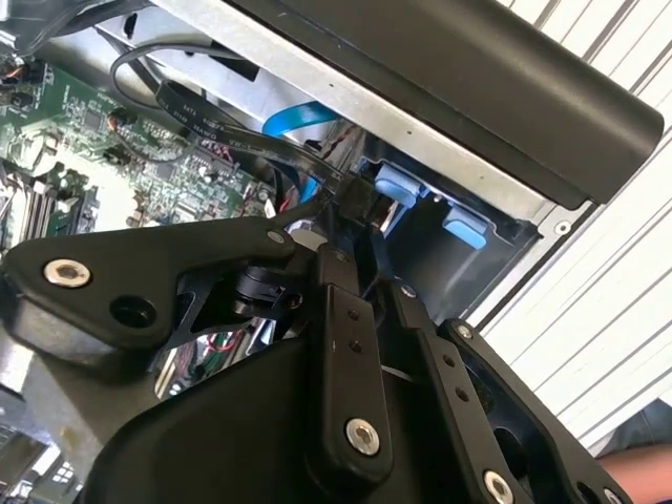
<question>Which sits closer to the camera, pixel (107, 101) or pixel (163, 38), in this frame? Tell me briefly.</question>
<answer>Pixel (163, 38) is in front.</answer>
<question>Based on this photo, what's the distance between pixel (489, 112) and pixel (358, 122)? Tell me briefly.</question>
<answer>Around 39 mm, point to point.</answer>
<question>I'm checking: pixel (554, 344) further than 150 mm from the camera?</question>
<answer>yes</answer>
